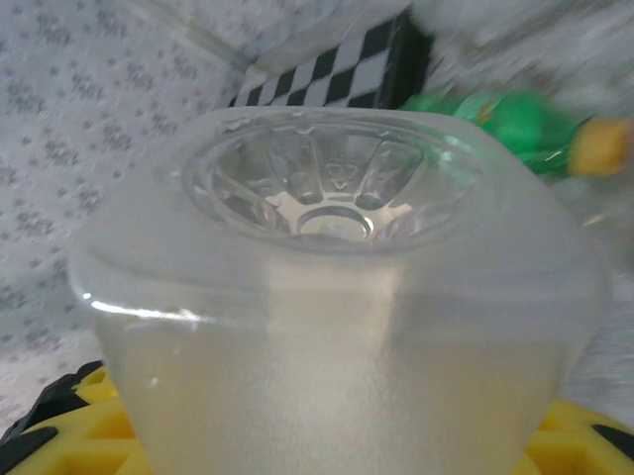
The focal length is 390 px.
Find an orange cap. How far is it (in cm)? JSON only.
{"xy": [599, 148], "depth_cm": 20.7}
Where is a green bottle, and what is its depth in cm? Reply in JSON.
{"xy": [553, 142], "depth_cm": 22.6}
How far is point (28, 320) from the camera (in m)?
0.59
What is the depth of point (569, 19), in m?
0.29
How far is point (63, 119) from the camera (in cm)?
59.8
